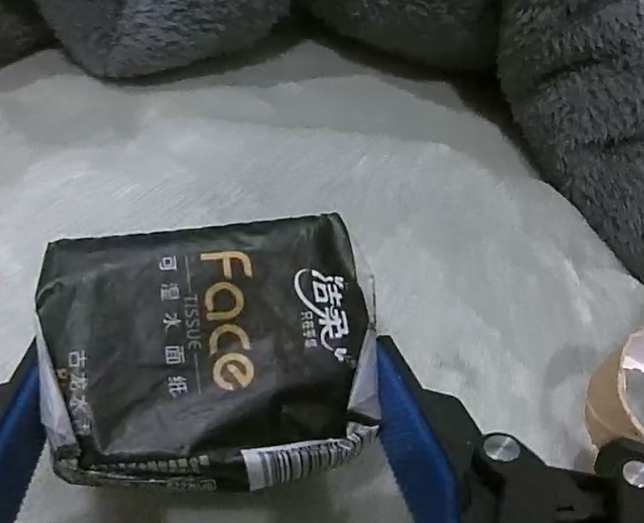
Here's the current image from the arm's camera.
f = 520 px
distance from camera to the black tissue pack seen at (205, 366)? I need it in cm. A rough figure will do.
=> 9
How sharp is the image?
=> The image is slightly soft, but the large printed letters are still readable.
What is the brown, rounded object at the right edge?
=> It looks like a brown cardboard tube, only partly in view.
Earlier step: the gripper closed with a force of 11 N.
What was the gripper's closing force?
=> The gripper closed with a force of 11 N.
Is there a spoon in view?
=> No, there isn't.
